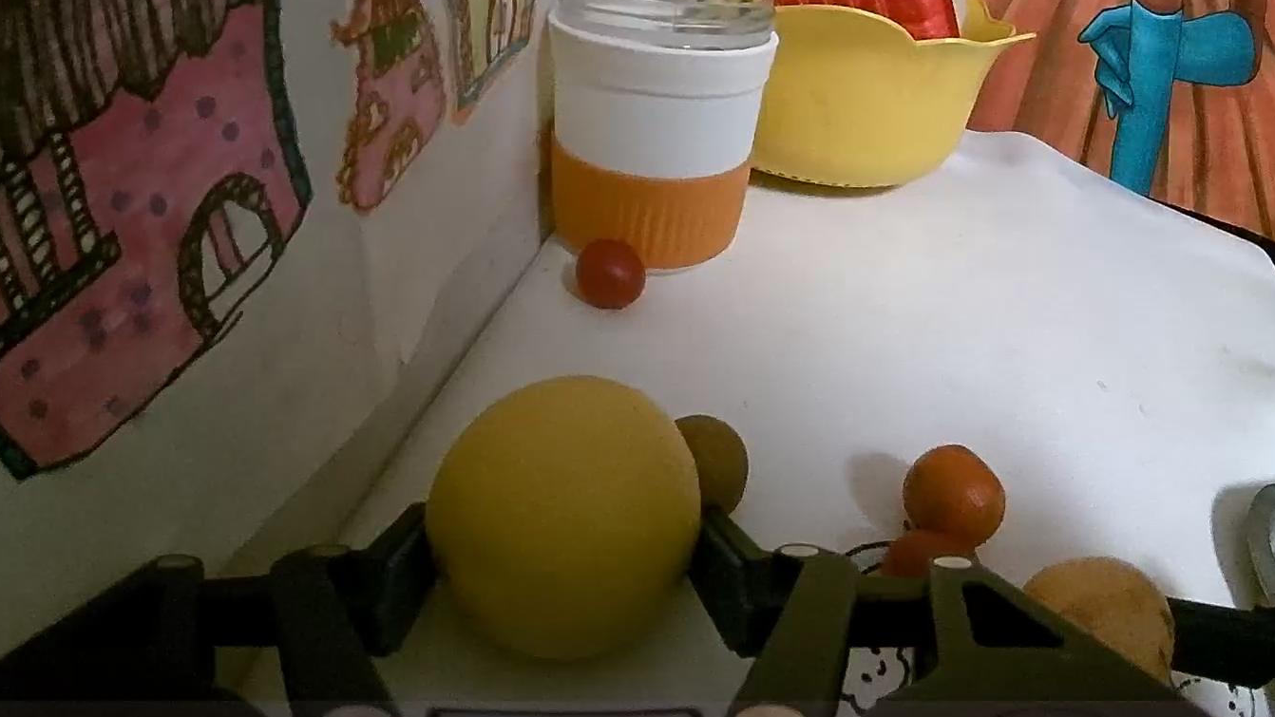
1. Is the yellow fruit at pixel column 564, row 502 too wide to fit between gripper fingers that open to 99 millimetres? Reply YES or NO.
NO
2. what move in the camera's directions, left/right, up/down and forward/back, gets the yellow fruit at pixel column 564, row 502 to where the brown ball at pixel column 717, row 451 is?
38 millimetres right; 1 millimetre up; 51 millimetres forward
